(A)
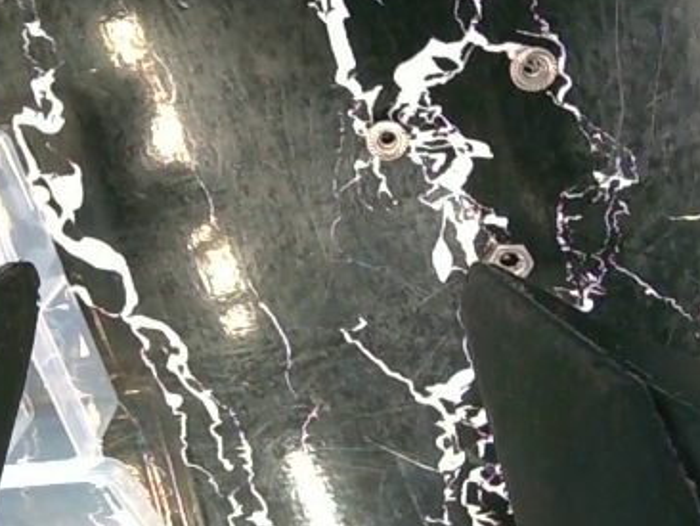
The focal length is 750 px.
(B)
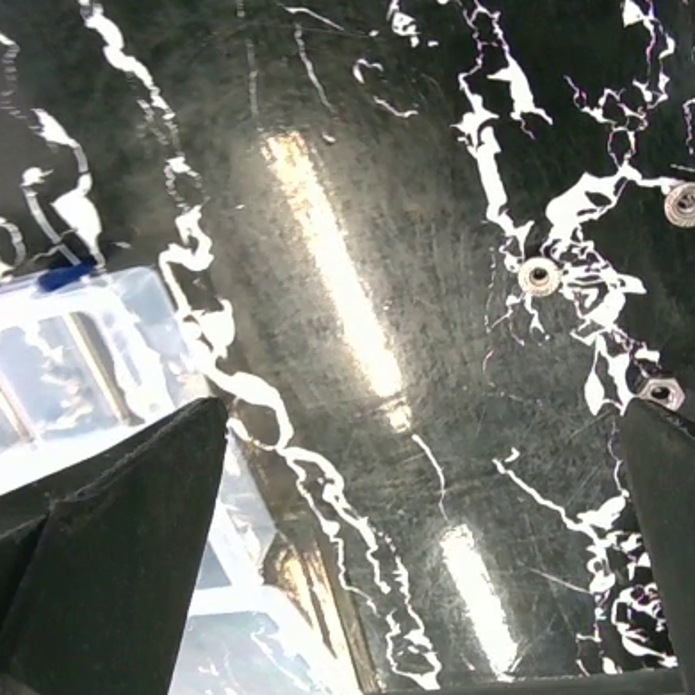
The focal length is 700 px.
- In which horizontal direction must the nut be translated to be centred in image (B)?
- Left
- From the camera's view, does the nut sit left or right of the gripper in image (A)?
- Right
